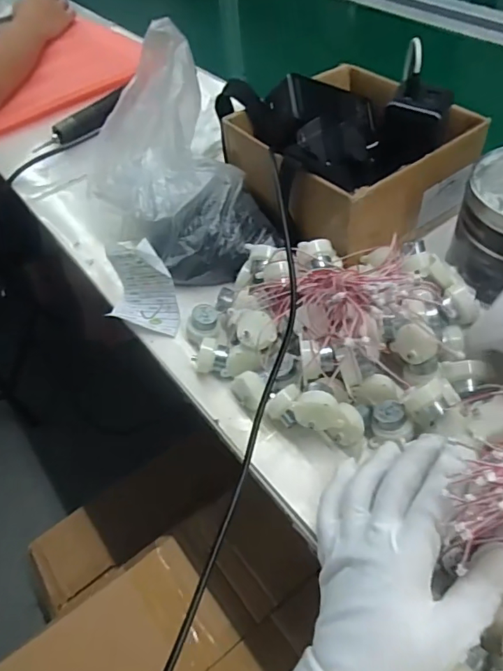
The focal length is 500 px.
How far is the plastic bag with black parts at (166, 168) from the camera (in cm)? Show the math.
Endpoints: (145, 35), (246, 256)
Real span ≈ 25.6 cm
Span in the image = √((246 - 145)² + (256 - 35)²) = 243 px
Depth = focal length · real span / span in the image = 500 · 25.6 / 243 = 52.7 cm
